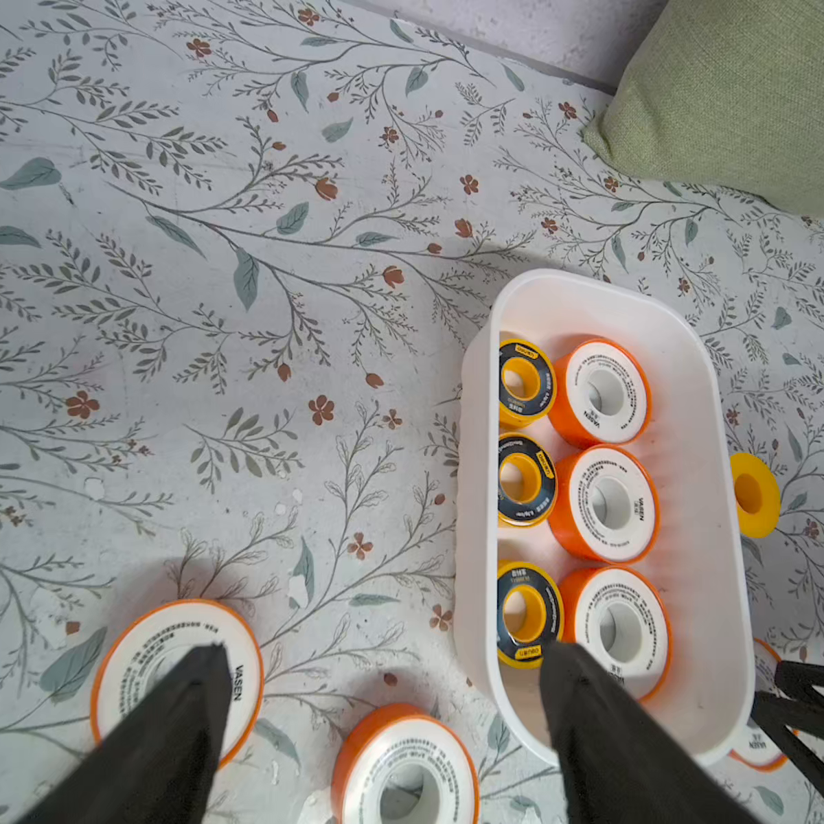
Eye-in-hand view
Q1. Is the x-value of the plain yellow spool located at (x=757, y=493) larger than that of the orange spool located at (x=601, y=404) in the image?
A1. Yes

Q2. Would you agree or disagree that, from the camera's view, the orange spool located at (x=601, y=404) is not on the gripper's left?
A2. Agree

